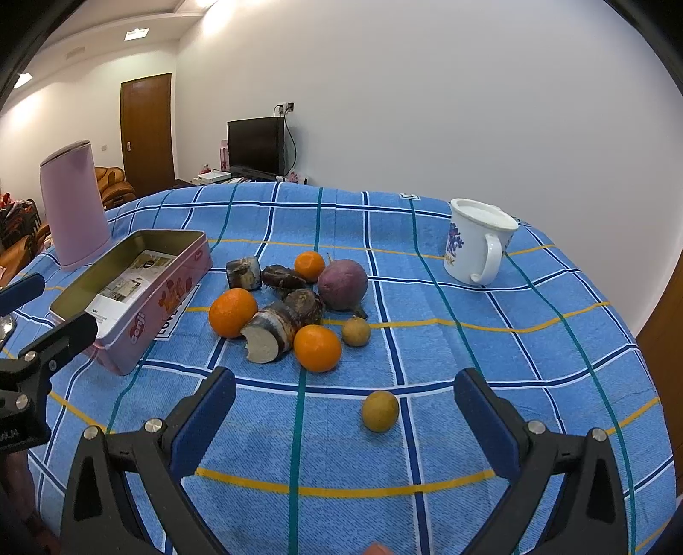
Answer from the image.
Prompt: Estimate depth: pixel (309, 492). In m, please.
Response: 0.13 m

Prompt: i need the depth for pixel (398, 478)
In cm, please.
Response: 14 cm

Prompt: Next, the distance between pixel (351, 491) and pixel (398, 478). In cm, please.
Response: 3 cm

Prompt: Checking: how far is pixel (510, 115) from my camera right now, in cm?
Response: 77 cm

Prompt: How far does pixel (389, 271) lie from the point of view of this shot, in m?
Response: 0.33 m

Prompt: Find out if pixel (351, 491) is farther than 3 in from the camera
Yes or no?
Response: yes

